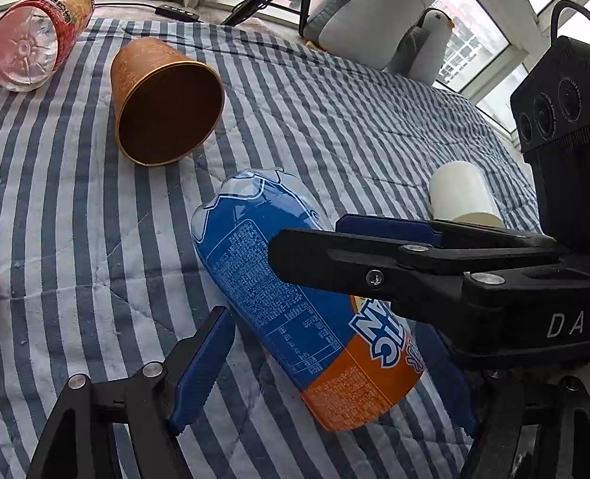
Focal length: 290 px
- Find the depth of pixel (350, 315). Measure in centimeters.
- ~11.6 cm.
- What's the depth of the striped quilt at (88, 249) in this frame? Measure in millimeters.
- ~134 mm.
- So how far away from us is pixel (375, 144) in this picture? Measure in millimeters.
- ~319 mm.
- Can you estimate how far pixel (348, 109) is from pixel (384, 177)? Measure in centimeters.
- ~11.0 cm.
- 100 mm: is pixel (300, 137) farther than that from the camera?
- Yes.
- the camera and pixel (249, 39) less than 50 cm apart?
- Yes.
